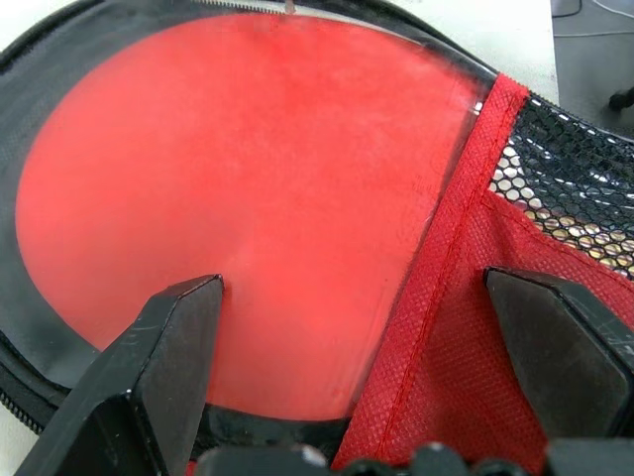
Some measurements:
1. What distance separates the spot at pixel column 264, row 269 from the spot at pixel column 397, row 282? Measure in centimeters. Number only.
3.7
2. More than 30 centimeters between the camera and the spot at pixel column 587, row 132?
no
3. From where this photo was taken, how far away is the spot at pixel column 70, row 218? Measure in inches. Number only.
4.5
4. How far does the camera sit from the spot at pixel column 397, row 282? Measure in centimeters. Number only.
10.6
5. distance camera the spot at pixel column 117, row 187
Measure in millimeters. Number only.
119
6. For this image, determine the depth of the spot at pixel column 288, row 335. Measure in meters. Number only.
0.101
